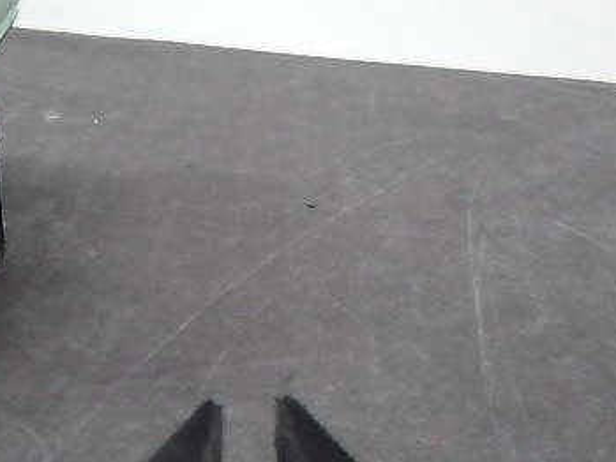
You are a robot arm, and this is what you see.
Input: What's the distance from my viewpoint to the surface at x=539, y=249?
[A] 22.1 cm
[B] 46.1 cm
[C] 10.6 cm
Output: [B]
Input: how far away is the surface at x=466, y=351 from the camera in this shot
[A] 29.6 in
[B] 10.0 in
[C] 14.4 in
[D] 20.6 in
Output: [C]
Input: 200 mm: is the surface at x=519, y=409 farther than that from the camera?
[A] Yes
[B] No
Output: [A]
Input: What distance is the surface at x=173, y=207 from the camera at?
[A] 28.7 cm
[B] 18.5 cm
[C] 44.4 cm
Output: [C]
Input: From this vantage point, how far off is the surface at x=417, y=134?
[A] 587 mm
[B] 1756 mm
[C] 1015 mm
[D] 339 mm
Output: [A]
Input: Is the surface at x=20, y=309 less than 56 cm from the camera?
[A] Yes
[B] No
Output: [A]
